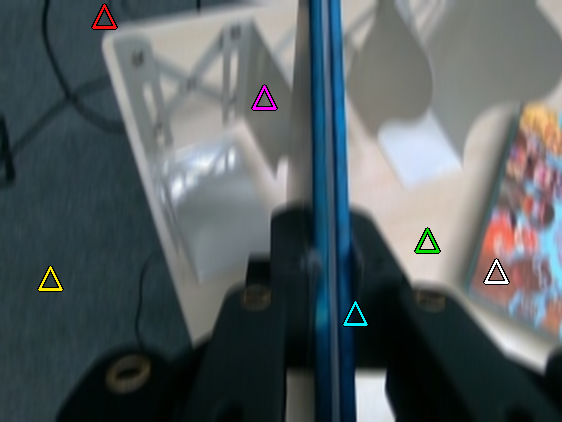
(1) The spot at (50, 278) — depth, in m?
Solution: about 0.960 metres
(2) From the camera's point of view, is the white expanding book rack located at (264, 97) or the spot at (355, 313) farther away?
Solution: the white expanding book rack located at (264, 97)
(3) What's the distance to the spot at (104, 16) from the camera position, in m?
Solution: about 1.244 metres
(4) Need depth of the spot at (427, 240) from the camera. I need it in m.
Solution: about 0.416 metres
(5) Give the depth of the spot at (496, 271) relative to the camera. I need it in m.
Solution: about 0.380 metres
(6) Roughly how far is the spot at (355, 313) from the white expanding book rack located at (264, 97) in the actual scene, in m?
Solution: about 0.284 metres
